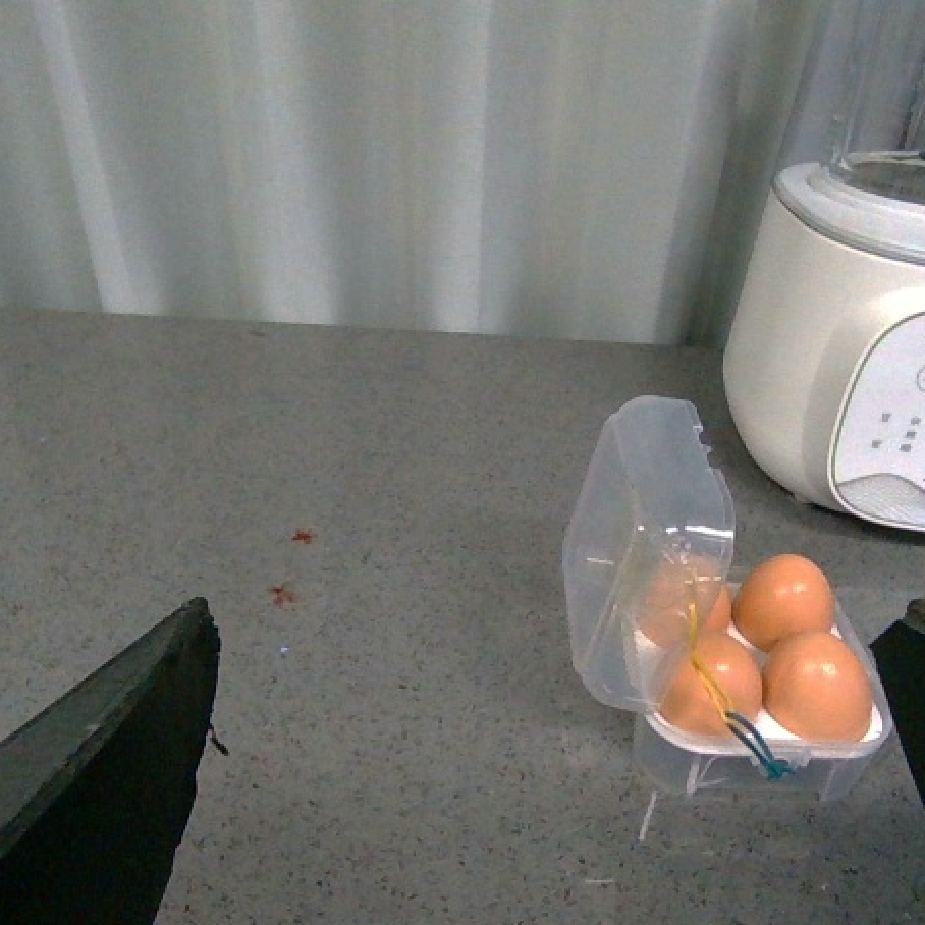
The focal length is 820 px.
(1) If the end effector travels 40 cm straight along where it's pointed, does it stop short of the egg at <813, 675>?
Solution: no
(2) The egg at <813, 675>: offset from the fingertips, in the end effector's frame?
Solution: Shift 121 mm right, 157 mm down and 149 mm forward.
